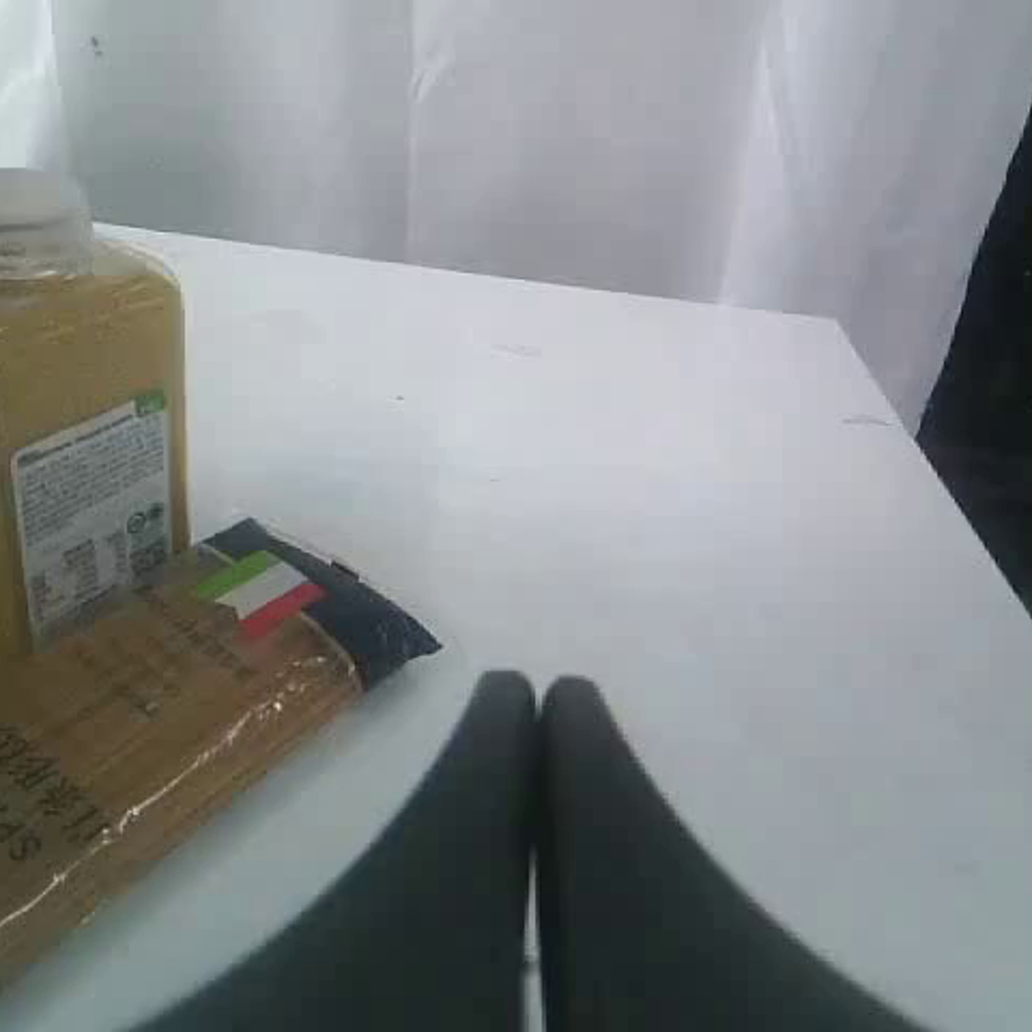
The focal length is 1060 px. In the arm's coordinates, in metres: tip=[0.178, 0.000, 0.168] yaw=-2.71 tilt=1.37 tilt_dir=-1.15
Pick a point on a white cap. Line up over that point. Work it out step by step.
White cap: pixel (5, 224)
Where the gripper would land: below the image
Gap right in the image ≈ -0.146 m
Gap up in the image ≈ 0.204 m
Image right, in the arm's axes = (cos(yaw), sin(yaw)) = (cos(-2.71), sin(-2.71)) = (-0.908, -0.418)
Image up, in the arm's axes = (-sin(yaw), cos(yaw)) = (0.418, -0.908)
Move = gap right * image right + gap up * image up = -0.146 * (-0.908, -0.418) + 0.204 * (0.418, -0.908) = (0.218, -0.124) m
Target = tip + move = (0.178, 0.000) + (0.218, -0.124) = (0.396, -0.124) m
Distance to move = sqrt(0.218^2 + (-0.124)^2) = 0.251 m
Lined up already (within 0.02 m)? 0.251 >= 0.02, so no
